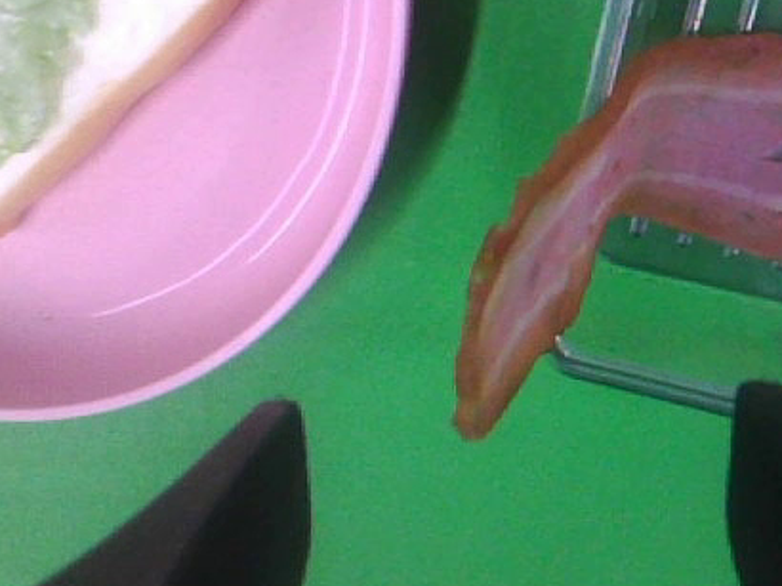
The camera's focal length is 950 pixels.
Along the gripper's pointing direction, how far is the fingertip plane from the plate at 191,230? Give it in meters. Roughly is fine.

~0.12 m.

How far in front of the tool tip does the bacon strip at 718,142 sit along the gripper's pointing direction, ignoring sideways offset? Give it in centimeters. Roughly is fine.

~8 cm.

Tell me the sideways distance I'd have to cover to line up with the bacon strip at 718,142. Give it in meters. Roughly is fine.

0.04 m right.

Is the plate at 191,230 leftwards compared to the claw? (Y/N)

Y.

